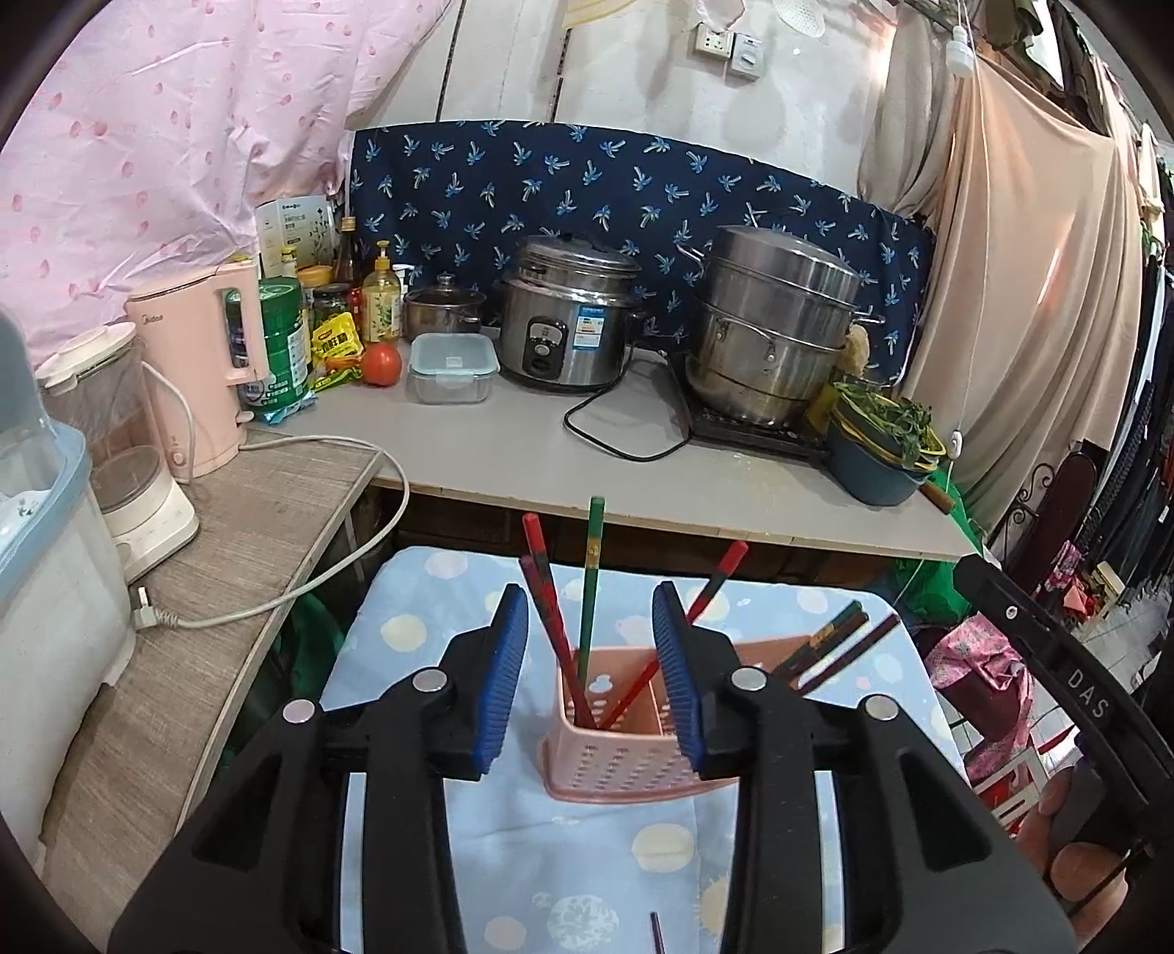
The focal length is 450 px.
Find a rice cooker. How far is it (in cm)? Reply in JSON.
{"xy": [569, 312], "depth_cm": 71.5}
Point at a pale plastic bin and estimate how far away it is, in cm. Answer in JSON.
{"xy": [450, 369], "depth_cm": 67.7}
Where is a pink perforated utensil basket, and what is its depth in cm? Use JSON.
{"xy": [629, 763], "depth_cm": 24.6}
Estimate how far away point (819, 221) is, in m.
0.84
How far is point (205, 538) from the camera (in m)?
0.34
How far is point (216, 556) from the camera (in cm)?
33.3
